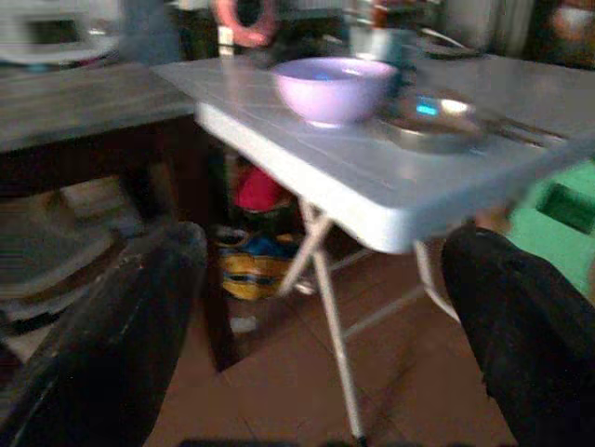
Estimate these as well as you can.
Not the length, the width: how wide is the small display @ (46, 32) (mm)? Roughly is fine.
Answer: 49 millimetres
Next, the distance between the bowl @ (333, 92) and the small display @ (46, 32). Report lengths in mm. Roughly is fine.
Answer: 726 millimetres
